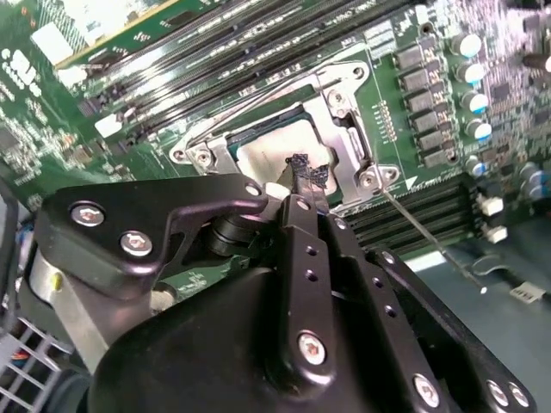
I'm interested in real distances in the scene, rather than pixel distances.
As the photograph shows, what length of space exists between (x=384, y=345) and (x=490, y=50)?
0.142 meters

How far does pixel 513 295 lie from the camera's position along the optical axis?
0.169 meters

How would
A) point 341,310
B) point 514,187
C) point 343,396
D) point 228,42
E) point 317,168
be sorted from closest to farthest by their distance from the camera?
point 343,396
point 341,310
point 228,42
point 317,168
point 514,187

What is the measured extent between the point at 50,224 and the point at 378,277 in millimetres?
81

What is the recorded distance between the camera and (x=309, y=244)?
0.312 ft

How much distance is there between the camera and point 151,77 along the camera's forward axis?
0.149 meters

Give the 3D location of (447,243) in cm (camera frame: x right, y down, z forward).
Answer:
(10.3, 2.3, 20.1)

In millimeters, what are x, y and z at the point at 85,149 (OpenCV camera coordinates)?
(-94, -28, 170)

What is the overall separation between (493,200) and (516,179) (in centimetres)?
2.7

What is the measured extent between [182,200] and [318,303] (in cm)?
4.4

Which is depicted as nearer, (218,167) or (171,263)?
(171,263)

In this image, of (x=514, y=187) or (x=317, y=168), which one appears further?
(x=514, y=187)

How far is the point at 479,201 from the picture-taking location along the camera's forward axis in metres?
0.173

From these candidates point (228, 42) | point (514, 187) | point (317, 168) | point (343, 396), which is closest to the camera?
point (343, 396)

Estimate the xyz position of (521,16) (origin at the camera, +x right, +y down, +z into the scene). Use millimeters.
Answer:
(103, -78, 141)

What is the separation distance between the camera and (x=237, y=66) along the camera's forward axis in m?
0.148

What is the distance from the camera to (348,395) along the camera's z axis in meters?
0.064

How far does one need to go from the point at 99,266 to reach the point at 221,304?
0.082 feet

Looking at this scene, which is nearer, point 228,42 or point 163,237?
point 163,237

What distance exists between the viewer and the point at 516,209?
0.192 metres

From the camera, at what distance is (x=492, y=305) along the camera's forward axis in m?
0.170

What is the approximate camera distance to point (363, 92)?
0.514 ft

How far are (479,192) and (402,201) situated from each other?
0.122 ft
